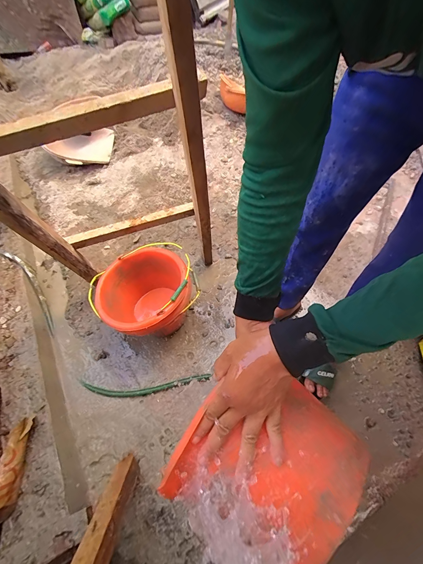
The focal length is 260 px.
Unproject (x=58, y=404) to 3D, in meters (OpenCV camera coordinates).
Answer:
(-0.504, 0.406, 0.860)

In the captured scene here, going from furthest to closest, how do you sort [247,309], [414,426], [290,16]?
[414,426], [247,309], [290,16]

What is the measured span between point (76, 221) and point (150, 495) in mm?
1216

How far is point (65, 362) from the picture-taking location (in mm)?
971

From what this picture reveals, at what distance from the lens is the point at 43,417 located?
2.566 ft

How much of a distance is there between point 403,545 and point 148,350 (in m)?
0.82

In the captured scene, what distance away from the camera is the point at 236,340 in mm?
323

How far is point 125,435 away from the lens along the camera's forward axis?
83.3cm

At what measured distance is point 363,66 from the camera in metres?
0.26

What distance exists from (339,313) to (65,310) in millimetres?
1128

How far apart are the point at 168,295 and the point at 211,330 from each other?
223mm

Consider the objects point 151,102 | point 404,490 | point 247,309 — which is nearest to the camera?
point 247,309

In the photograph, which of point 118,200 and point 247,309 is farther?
point 118,200

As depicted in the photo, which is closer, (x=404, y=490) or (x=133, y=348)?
(x=404, y=490)

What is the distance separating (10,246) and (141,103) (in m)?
1.06

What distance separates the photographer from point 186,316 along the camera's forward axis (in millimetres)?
1030

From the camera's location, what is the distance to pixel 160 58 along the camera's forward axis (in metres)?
2.07

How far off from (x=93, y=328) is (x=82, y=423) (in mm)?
335

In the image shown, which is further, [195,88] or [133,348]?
[133,348]

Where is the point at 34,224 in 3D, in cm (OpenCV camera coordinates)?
(-43.5, -14.1, 64.1)

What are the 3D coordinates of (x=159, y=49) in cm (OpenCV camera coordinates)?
(-42.6, -190.2, 213.5)

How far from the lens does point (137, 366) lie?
0.95 metres

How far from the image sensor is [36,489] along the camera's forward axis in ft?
2.24
